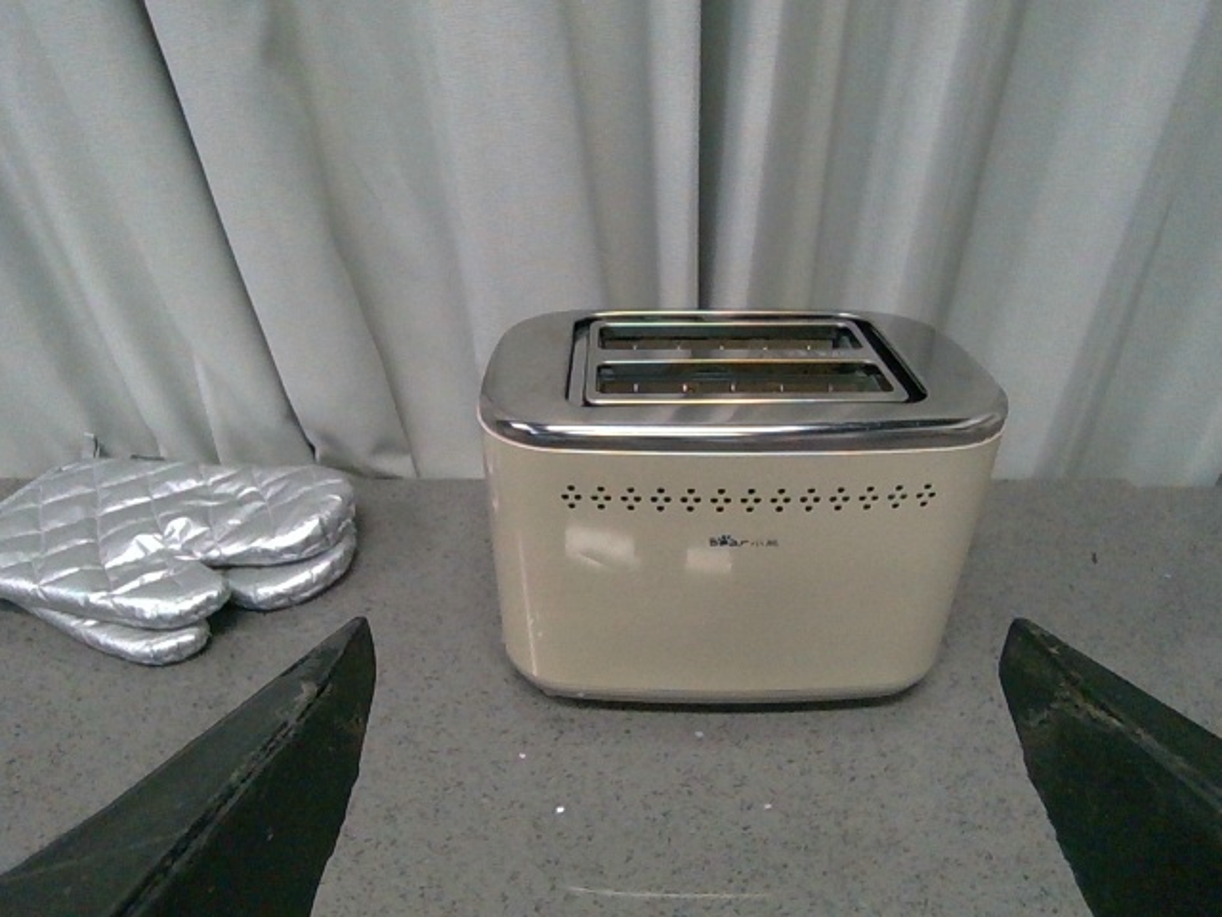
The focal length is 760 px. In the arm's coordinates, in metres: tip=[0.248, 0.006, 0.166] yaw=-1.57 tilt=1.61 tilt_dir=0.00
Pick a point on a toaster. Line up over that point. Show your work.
Toaster: at (739, 507)
Where the gripper would land: below the picture
Error right in the picture ≈ 0.045 m
Error up in the picture ≈ 0.213 m
Picture right, in the arm's axes = (cos(yaw), sin(yaw)) = (cos(-1.57), sin(-1.57)) = (0.001, -1.000)
Picture up, in the arm's axes = (-sin(yaw), cos(yaw)) = (1.000, 0.001)
Move = error right × picture right + error up × picture up = 0.045 × (0.001, -1.000) + 0.213 × (1.000, 0.001) = (0.213, -0.045) m
New position = tip + move = (0.248, 0.006) + (0.213, -0.045) = (0.461, -0.039) m
Distance to move = √(0.213² + (-0.045)²) = 0.218 m
Lined up before the move (within 0.02 m)? 0.218 ≥ 0.02, so no
